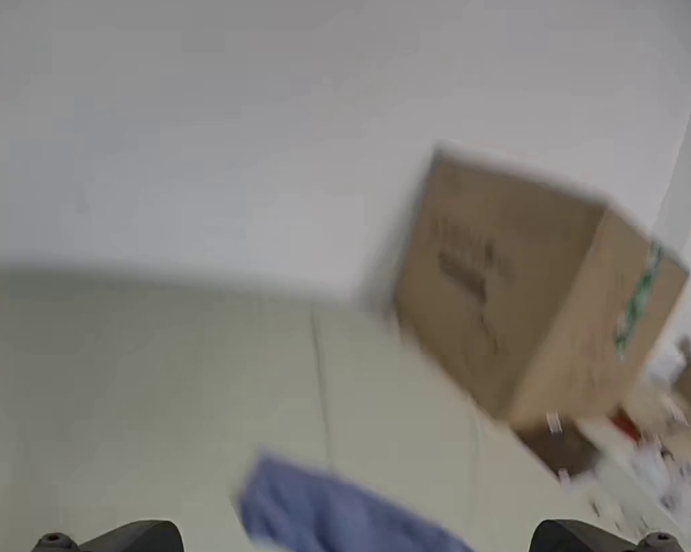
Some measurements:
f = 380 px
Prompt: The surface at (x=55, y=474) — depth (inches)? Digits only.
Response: 13.7

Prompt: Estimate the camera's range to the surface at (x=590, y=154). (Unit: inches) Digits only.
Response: 52.0

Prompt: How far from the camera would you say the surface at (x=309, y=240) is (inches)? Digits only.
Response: 43.2

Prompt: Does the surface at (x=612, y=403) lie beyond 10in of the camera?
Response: Yes.

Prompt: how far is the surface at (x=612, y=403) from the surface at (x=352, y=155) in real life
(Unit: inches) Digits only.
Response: 39.4

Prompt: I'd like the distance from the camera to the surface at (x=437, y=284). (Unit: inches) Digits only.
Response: 40.5

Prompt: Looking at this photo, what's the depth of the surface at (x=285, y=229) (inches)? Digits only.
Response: 41.8

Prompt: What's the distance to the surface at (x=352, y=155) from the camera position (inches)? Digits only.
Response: 41.3

